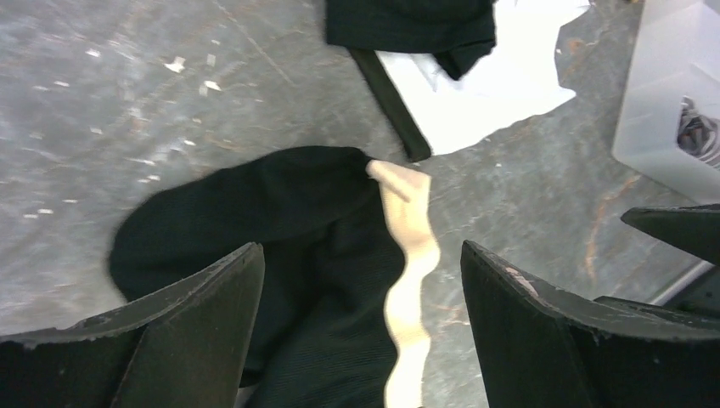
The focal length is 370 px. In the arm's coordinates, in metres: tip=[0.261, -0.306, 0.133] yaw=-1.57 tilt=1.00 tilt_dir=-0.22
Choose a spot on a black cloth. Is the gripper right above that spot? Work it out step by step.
Black cloth: at (443, 29)
Where the gripper would land: (313, 245)
Error right in the image ~ 0.086 m
Error up in the image ~ 0.150 m
Image right, in the arm's axes = (cos(yaw), sin(yaw)) = (cos(-1.57), sin(-1.57)) = (0.001, -1.000)
Image up, in the arm's axes = (-sin(yaw), cos(yaw)) = (1.000, 0.001)
Move = error right * image right + error up * image up = 0.086 * (0.001, -1.000) + 0.150 * (1.000, 0.001) = (0.150, -0.086) m
Goal = tip + move = (0.261, -0.306) + (0.150, -0.086) = (0.411, -0.392) m
Length of the move = sqrt(0.150**2 + (-0.086)**2) = 0.173 m
Lined up (within 0.02 m)? 0.173 >= 0.02, so no
